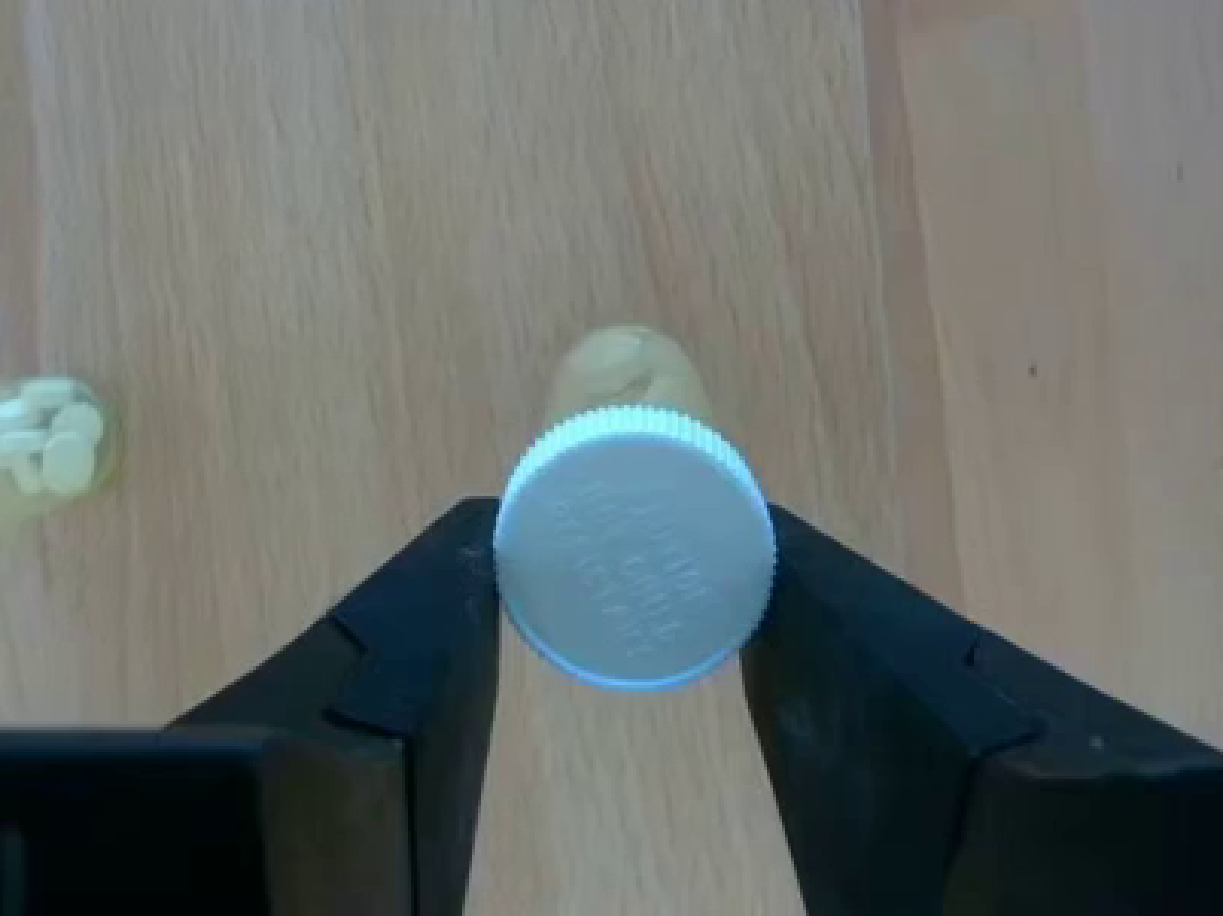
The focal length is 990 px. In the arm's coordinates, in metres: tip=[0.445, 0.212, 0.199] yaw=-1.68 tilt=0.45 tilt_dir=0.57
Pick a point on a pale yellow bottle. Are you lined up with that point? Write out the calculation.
Pale yellow bottle: at (631, 531)
Spot straight below the gripper: (628, 551)
Error right in the image ≈ 0.005 m
Error up in the image ≈ 0.006 m
Image right, in the arm's axes = (cos(yaw), sin(yaw)) = (cos(-1.68), sin(-1.68)) = (-0.109, -0.994)
Image up, in the arm's axes = (-sin(yaw), cos(yaw)) = (0.994, -0.109)
Move = error right × image right + error up × image up = 0.005 × (-0.109, -0.994) + 0.006 × (0.994, -0.109) = (0.005, -0.006) m
Target = tip + move = (0.445, 0.212) + (0.005, -0.006) = (0.450, 0.206) m
Distance to move = √(0.005² + (-0.006)²) = 0.008 m
Lined up (within 0.02 m)? 0.008 < 0.02, so yes
